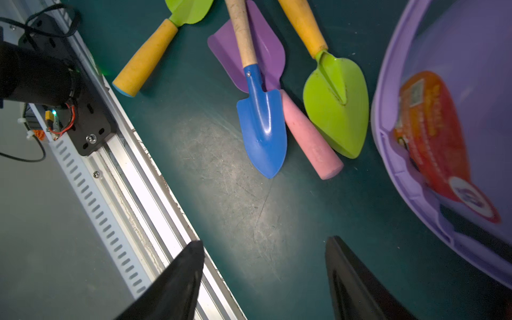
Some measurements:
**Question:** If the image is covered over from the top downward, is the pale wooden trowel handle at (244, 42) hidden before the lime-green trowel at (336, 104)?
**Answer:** Yes

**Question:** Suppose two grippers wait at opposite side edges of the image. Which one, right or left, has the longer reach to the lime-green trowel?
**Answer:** Left

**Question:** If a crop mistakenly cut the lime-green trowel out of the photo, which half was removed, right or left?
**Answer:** Right

